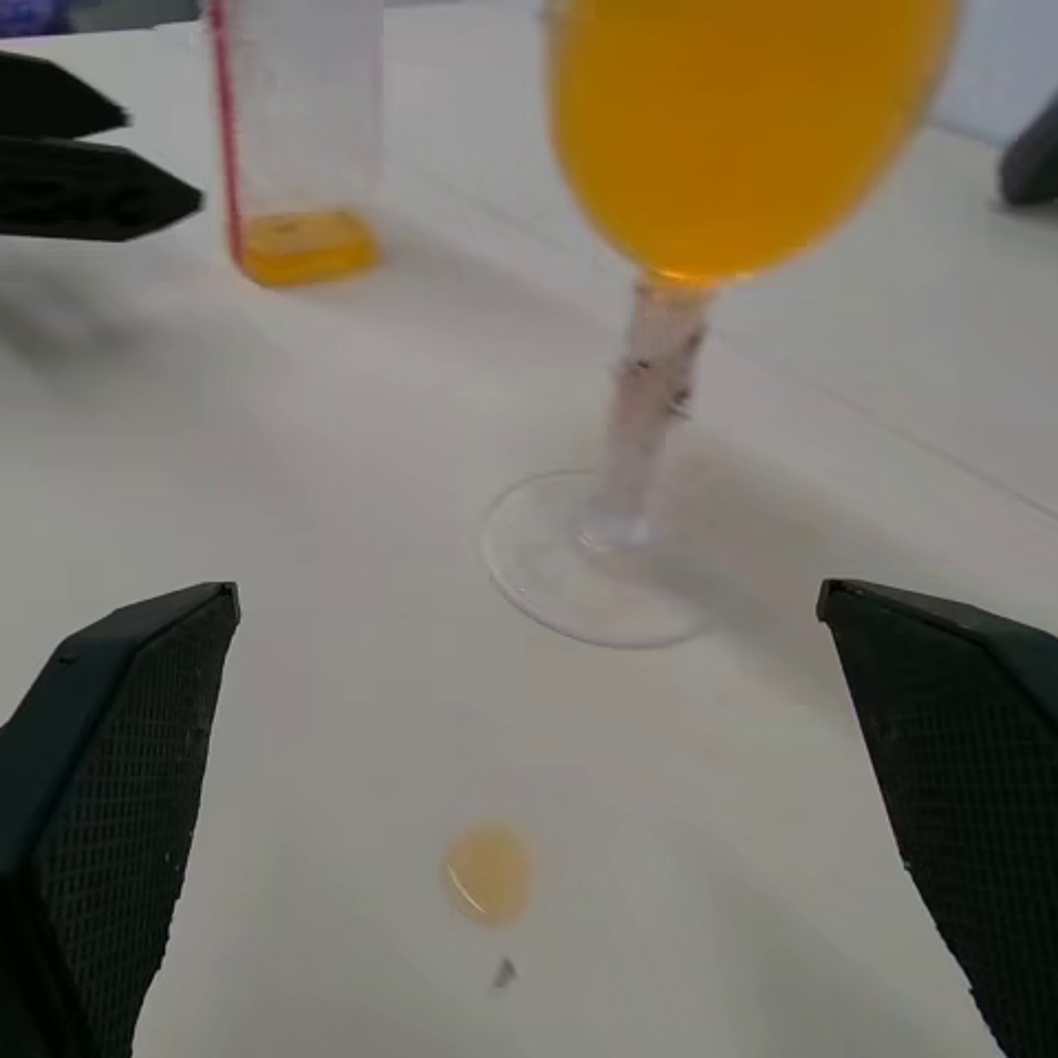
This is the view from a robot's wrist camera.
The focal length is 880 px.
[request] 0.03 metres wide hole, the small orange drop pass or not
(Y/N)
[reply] Y
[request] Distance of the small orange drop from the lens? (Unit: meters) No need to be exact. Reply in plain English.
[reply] Estimated at 0.18 metres.
